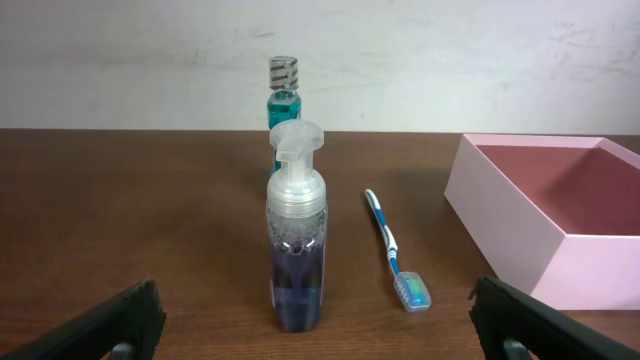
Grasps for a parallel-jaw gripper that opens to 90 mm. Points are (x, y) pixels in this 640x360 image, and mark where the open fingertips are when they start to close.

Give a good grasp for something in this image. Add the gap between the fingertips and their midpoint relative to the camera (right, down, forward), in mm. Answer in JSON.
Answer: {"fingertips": [[254, 175], [334, 179]], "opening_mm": 54, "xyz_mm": [-18, -2, 218]}

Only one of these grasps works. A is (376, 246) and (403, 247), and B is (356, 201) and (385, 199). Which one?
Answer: A

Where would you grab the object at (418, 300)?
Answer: [[373, 242], [400, 239]]

